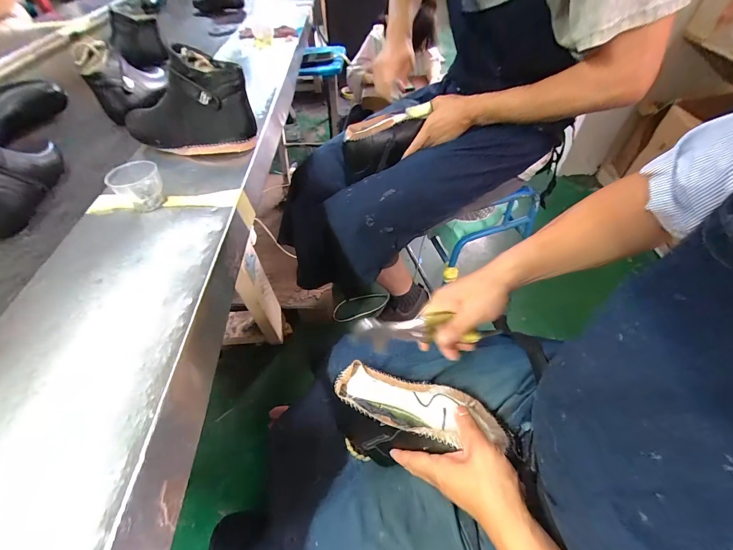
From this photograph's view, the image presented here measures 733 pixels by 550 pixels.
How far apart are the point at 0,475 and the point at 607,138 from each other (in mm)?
1842

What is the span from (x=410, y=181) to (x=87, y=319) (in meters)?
0.562

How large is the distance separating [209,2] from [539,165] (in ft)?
5.456

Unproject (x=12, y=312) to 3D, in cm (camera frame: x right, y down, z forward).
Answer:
(-39.1, 4.2, 35.4)

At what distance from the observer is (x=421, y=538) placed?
353mm

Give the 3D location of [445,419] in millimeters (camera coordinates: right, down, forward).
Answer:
(94, 170, 378)

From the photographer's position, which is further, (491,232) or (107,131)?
(491,232)

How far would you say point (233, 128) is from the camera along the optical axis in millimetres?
546

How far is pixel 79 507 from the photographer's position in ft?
0.804

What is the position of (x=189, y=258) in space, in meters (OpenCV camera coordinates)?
(-0.222, -0.021, 0.401)

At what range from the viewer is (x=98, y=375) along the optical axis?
31.0 centimetres

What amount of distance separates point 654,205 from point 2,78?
167.0 cm

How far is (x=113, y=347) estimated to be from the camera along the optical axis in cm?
32.9

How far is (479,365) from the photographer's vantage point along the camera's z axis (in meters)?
0.440

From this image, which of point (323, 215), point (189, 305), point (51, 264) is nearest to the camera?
point (189, 305)

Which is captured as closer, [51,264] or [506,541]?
[506,541]

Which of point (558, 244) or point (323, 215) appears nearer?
point (558, 244)

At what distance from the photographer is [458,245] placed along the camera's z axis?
0.855m

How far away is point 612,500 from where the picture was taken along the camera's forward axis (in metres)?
0.227

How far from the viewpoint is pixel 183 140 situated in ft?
1.824

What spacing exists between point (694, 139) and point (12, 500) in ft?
2.255

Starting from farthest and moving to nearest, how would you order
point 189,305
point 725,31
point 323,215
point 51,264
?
point 725,31 > point 323,215 > point 51,264 > point 189,305

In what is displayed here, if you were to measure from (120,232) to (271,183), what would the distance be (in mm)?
931
